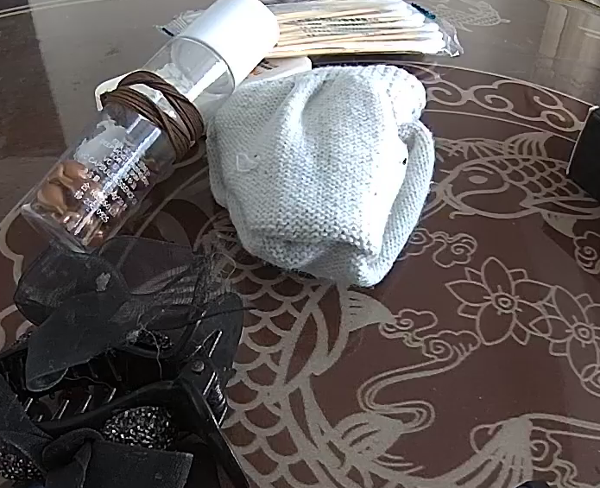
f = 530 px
**Question:** Which is at less depth: the surface at (97, 259) or the surface at (12, 239)?
1. the surface at (97, 259)
2. the surface at (12, 239)
**Answer:** 1.

**Question:** So how far away from us is the surface at (432, 322) in this picture?
1. 7 cm
2. 14 cm
**Answer:** 2.

**Question:** Estimate the distance from the camera to the surface at (467, 401).
1. 26 cm
2. 12 cm
3. 18 cm
**Answer:** 2.

**Question:** What's the range from the camera to the surface at (278, 126)?
1. 7 cm
2. 14 cm
**Answer:** 2.

